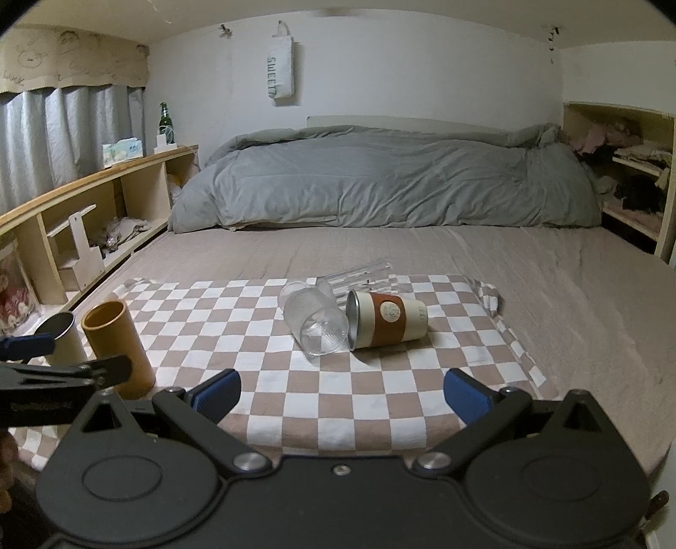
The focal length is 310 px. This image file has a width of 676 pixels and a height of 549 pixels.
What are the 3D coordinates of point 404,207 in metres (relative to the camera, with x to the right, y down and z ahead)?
(0.215, -0.311, 1.106)

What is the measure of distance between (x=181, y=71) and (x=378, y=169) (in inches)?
44.46

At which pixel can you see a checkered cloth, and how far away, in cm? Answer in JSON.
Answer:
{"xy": [338, 389], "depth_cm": 36.7}

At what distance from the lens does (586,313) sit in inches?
23.03

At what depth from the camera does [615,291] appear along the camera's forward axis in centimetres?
65.2

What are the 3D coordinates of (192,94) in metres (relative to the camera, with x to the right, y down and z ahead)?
(-0.745, -0.970, 1.182)

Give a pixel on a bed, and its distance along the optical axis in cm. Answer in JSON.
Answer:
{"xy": [549, 270], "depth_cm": 78.4}

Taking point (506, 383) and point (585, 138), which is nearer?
point (506, 383)

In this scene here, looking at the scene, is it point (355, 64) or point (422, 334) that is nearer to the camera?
point (422, 334)

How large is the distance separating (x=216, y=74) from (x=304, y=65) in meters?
0.428

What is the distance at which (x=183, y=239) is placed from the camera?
1017mm

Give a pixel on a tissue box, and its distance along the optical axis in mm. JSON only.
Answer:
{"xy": [123, 150], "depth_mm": 895}

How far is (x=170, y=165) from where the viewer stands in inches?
51.47

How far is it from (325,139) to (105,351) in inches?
47.43

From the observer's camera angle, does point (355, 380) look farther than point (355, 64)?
No

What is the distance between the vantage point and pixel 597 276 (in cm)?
73.4

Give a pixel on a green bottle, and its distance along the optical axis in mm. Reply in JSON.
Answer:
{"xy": [166, 123], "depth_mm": 1190}

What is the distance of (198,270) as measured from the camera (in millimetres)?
818

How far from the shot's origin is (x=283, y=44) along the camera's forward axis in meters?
1.024

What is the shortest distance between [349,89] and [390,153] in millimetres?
398

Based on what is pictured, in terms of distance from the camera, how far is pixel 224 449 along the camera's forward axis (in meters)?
0.059
